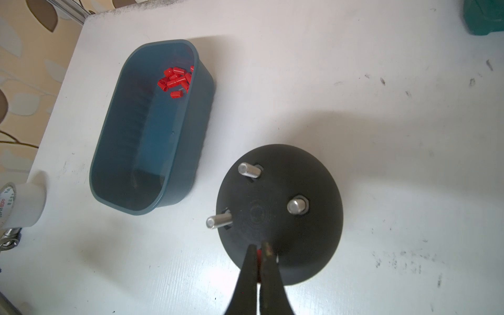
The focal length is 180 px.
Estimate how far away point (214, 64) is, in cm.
32.6
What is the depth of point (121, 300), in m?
0.29
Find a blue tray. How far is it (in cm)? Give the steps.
Position in the image: (147, 152)
Edge pixels: (107, 112), (203, 140)
Size in the image = √((203 − 107)² + (140 − 112)²) = 100 px
True size ≈ 16.9 cm
Depth = focal length × true size ÷ size in the image = 180 × 16.9 ÷ 100 = 30.4 cm
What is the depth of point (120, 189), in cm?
30.0
